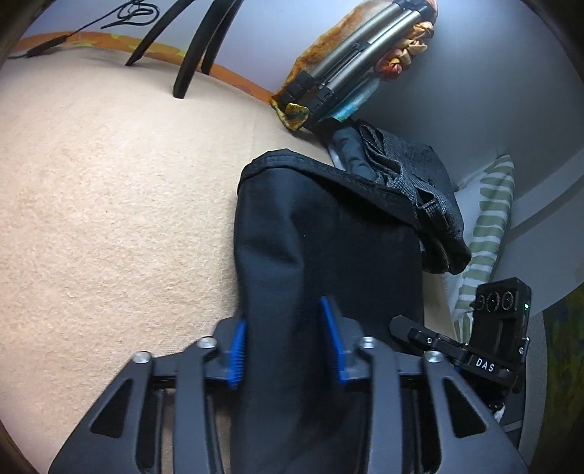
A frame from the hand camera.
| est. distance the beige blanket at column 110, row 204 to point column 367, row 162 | 25.7 centimeters |
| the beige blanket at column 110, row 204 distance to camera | 9.1 centimeters |
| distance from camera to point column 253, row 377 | 8.3 centimeters |
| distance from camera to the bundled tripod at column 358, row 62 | 20.0 centimeters |
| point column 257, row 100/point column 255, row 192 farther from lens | point column 257, row 100 |
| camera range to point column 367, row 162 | 24.8 centimeters |
